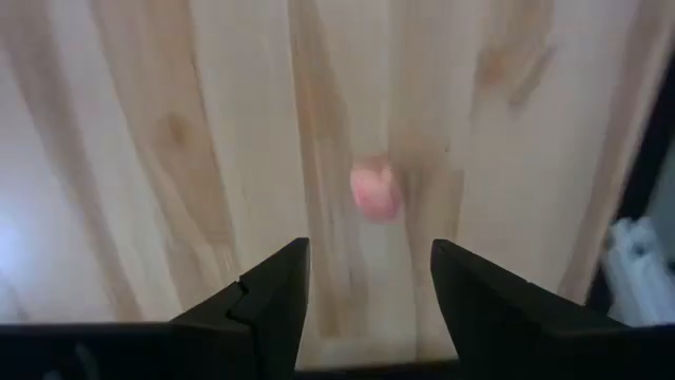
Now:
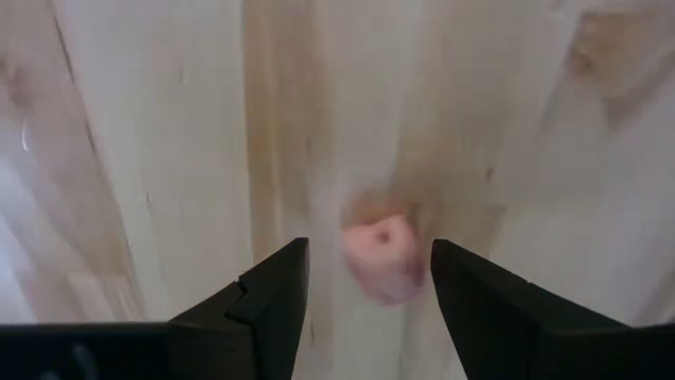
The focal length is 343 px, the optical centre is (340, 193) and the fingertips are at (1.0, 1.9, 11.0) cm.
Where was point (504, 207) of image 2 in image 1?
[463, 170]
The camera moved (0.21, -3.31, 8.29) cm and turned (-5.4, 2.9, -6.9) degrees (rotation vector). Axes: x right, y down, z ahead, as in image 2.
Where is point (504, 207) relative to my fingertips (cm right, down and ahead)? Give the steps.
Same point in image 1: (463, 170)
Lens distortion: small
Corrected for the turn = (463, 170) rotated by (5.4, -2.9, 6.9) degrees = (449, 152)
Disparity in x = 449 - 504 = -55 px
Pixels from centre = 449 - 340 = 109 px
Depth = (focal length · move right - pixels from centre · move ahead) / disparity = (343 · 0.21 - 109 · 8.29) / (-55) = (72.03 - 903.61) / (-55) = -831.58 / (-55) = 15.1 cm
Right of the camera = (x - centre x) · depth / focal length = (504 - 340) · 15.1 / 343 = 7.2 cm
Down from the camera = (y - centre y) · depth / focal length = (207 - 193) · 15.1 / 343 = 0.6 cm
Offset = (right, down, depth) - fingertips = (7.2, 0.6, 15.1) - (1.0, 1.9, 11.0) = (6.2, -1.3, 4.1) cm
If I closed now, would that point be between the fingertips? no
